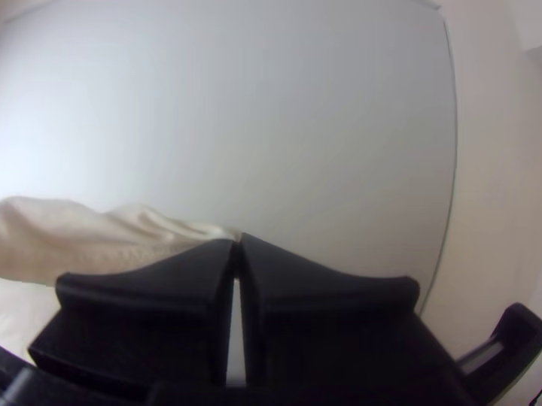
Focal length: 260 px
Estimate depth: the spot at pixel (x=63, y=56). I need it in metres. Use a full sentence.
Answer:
From the viewpoint of this photo, the spot at pixel (x=63, y=56) is 0.420 m away.
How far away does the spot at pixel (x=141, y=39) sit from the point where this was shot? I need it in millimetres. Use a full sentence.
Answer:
The distance from the camera to the spot at pixel (x=141, y=39) is 448 mm.
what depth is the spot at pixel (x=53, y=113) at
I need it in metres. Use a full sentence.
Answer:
From the lens, the spot at pixel (x=53, y=113) is about 0.448 m away.
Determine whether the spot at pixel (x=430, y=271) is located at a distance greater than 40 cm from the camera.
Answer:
yes
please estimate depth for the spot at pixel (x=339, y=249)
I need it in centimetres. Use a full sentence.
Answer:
The z-distance from the camera to the spot at pixel (x=339, y=249) is 60.6 cm.
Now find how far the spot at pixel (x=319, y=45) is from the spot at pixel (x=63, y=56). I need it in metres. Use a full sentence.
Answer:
The spot at pixel (x=63, y=56) and the spot at pixel (x=319, y=45) sit about 0.655 m from each other.
